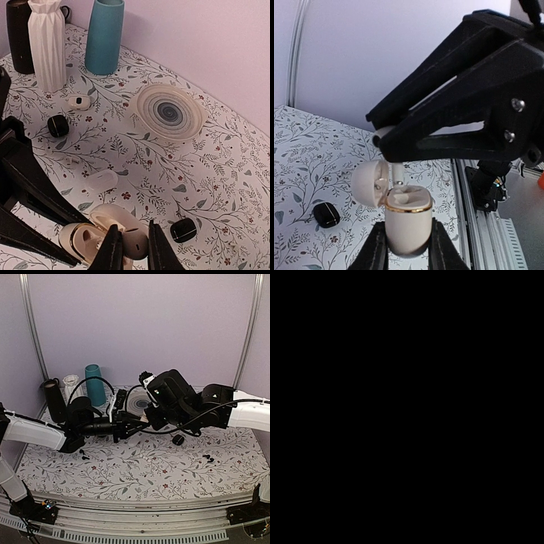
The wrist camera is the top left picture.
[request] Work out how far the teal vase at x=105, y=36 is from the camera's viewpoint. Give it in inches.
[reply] 17
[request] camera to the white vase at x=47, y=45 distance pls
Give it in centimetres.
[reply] 34
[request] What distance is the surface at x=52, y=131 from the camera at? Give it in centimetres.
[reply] 39
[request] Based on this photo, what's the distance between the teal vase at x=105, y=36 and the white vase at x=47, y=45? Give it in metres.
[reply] 0.15
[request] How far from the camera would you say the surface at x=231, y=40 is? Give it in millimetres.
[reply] 437
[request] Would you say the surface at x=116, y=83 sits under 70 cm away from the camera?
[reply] yes
